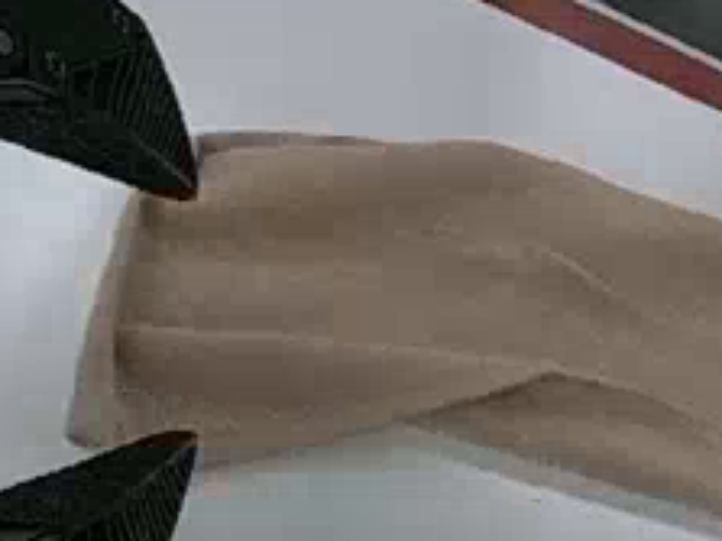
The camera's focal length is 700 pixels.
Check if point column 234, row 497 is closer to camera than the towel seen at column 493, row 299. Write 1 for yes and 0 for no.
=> 1
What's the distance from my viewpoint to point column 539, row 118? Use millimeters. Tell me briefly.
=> Roughly 496 millimeters from the viewpoint.
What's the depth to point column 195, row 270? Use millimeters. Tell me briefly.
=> Close to 315 millimeters.
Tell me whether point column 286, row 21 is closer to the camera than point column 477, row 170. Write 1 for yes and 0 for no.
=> 0
